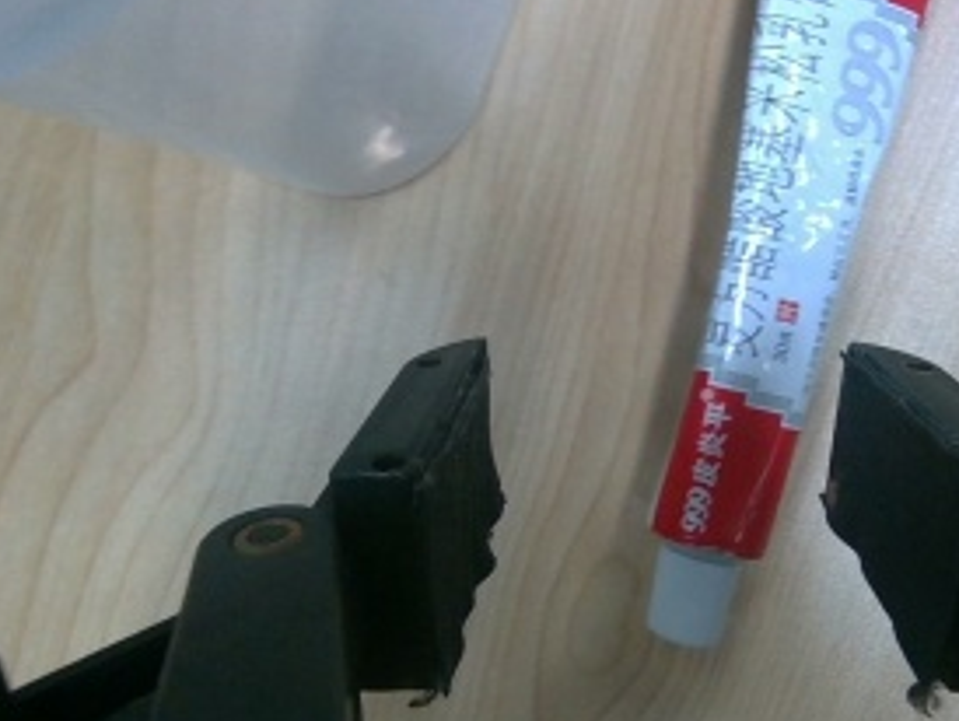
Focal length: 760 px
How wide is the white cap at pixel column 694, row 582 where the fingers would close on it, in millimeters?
13 millimeters or so.
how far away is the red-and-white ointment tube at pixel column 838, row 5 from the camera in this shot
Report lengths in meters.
The depth is 0.128 meters.
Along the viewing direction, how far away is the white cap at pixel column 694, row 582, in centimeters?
I'd say 13.2 centimeters.
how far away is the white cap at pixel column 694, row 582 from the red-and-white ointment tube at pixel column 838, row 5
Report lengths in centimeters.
~10.1 centimeters
